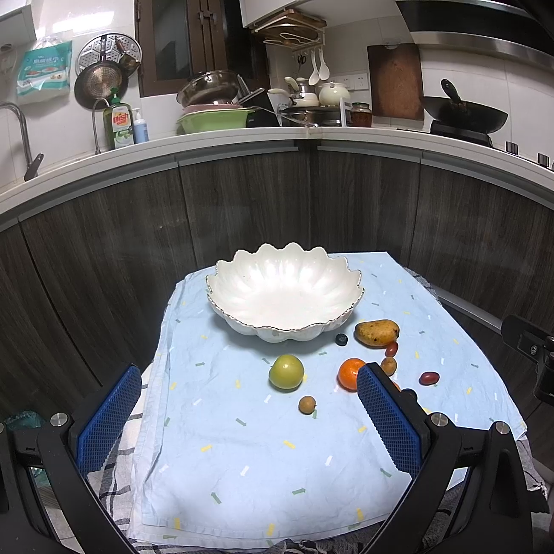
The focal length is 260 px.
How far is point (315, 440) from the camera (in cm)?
26.8
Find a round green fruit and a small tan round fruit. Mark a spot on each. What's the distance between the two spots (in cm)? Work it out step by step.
Round green fruit: at (286, 372), depth ≈ 32.2 cm
Small tan round fruit: at (307, 404), depth ≈ 29.9 cm
Offset across the image ≈ 4.5 cm
Depth offset = 32.2 − 29.9 = 2.3 cm
Distance = √(offset across the image² + depth offset²) = √(4.5² + 2.3²) = 5.1 cm
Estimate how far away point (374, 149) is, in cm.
56.3
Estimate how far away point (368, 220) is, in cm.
68.4
